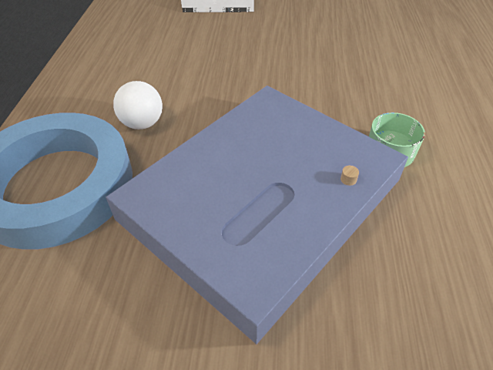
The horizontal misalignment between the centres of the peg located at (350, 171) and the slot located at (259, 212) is 6.8 centimetres.
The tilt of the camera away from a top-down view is 41°.
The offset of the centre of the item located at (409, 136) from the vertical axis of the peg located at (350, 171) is 7.2 centimetres.
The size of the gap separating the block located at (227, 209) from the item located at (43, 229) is 0.4 centimetres.
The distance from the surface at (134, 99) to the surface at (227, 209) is 13.0 centimetres.
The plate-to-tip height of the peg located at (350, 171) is 0.8 centimetres.
